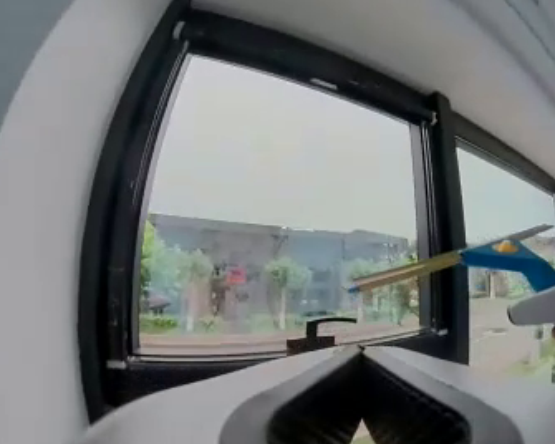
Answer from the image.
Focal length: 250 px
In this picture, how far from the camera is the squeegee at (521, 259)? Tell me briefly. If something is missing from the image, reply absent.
Approximately 152 mm.
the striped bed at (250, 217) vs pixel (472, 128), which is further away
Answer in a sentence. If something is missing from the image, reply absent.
absent
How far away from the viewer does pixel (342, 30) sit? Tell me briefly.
606 mm.
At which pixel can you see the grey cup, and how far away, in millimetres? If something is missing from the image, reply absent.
absent
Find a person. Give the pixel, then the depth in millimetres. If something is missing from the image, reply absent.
absent
